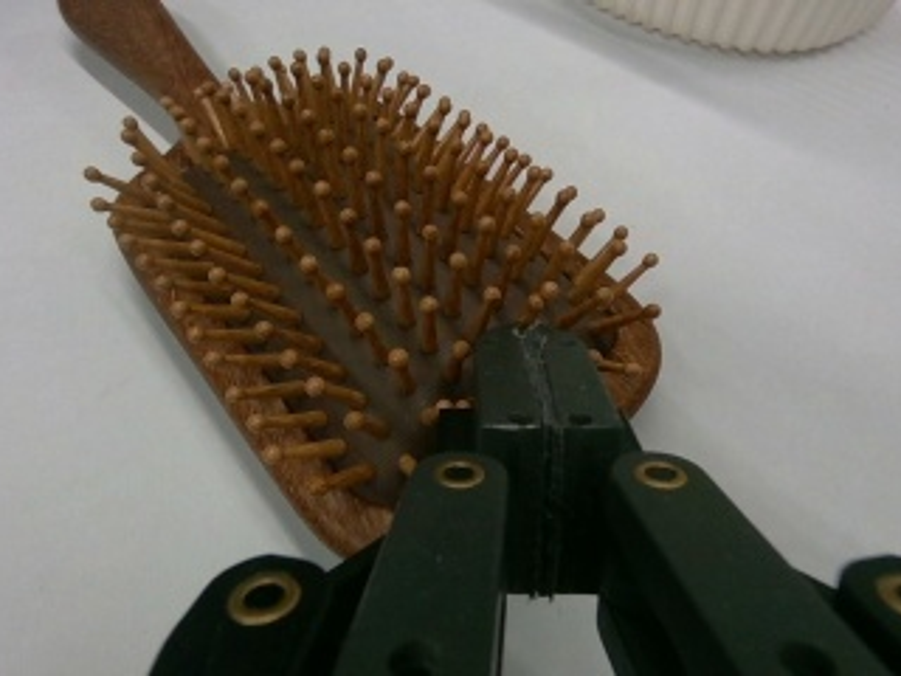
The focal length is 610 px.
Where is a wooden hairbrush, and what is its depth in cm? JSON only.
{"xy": [339, 238], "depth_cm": 13.7}
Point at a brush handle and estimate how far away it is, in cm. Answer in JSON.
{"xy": [128, 29], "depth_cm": 19.5}
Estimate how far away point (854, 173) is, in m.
0.184
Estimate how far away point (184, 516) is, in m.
0.118
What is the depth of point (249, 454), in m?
0.122
